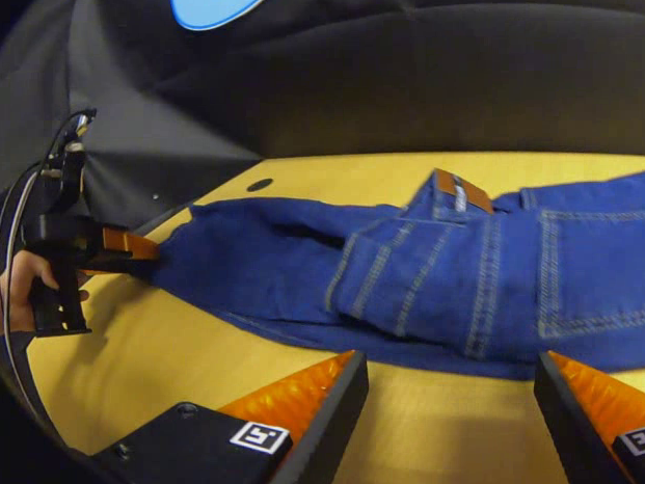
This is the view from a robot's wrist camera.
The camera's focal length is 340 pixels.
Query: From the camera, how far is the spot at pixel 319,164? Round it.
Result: Looking through the camera, the spot at pixel 319,164 is about 22 inches away.
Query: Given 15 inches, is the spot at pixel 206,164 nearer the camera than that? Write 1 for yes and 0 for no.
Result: 0
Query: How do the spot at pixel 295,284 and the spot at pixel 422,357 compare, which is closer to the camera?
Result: In the depth comparison of the spot at pixel 295,284 and the spot at pixel 422,357, the closer one is the spot at pixel 422,357.
